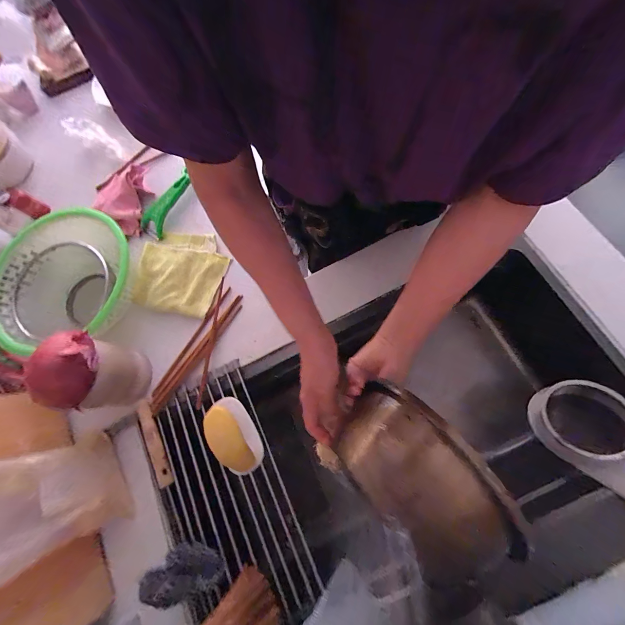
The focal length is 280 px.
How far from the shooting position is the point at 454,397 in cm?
67.9

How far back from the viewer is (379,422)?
314 millimetres

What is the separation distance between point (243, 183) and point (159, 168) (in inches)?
17.52

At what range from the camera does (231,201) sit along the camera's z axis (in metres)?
0.321

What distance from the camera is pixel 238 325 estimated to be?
0.506m

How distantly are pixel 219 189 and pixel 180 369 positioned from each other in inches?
12.80

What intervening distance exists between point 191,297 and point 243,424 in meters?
0.256

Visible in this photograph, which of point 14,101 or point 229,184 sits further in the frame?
point 14,101

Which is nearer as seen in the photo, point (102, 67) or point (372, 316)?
point (102, 67)

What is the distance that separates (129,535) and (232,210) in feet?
1.746

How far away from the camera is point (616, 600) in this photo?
0.329 m

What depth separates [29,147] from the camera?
706 mm

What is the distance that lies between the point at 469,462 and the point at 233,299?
430 mm

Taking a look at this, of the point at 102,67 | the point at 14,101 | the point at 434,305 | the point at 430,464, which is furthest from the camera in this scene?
the point at 14,101

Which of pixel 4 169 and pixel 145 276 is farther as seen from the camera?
pixel 4 169

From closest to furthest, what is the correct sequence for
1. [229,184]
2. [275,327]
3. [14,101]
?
[229,184], [275,327], [14,101]

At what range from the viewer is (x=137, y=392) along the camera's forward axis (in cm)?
47.3

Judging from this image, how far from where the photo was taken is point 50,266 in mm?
557

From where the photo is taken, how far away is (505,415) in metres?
0.603

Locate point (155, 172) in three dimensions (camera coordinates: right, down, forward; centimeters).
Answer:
(-35.4, -31.6, 62.3)

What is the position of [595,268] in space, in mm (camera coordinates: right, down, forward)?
(449, -70, 437)

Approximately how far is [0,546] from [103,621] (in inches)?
7.48

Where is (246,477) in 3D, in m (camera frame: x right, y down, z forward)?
(-0.103, 0.257, 0.430)
